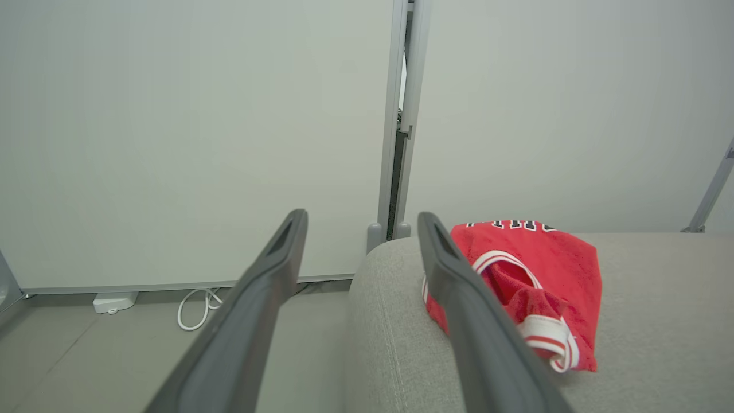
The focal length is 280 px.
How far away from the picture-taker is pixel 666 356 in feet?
0.829

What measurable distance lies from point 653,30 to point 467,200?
60.8cm

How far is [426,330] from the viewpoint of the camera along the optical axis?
300 mm

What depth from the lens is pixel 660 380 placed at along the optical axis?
0.230 m

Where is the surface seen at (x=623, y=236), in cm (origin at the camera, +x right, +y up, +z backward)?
(47.5, -5.8, -50.0)

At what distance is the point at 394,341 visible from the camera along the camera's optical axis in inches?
11.88

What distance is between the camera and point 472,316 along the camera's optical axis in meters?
0.066

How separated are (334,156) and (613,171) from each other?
2.663 ft

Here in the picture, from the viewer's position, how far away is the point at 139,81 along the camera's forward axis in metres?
0.542

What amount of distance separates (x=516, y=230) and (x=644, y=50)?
0.754 meters

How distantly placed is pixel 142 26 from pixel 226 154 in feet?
0.905

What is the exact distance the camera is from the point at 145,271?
0.713 meters

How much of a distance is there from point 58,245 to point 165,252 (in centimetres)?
24.9

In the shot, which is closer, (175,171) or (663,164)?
(175,171)

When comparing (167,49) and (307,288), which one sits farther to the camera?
(307,288)

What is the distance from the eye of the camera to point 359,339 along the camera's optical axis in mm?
361

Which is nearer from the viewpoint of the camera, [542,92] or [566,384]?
[566,384]

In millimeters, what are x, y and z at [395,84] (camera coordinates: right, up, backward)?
(68, 268, -624)

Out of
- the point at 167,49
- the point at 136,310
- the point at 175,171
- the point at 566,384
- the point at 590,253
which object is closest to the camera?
the point at 566,384

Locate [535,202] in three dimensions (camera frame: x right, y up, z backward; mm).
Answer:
(497, 7, -809)

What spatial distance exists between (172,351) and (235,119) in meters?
0.557

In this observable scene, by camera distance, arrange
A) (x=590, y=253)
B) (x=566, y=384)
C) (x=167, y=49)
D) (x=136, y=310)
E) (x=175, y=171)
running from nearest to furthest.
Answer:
(x=566, y=384)
(x=590, y=253)
(x=167, y=49)
(x=175, y=171)
(x=136, y=310)

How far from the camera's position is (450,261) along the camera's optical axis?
0.081m
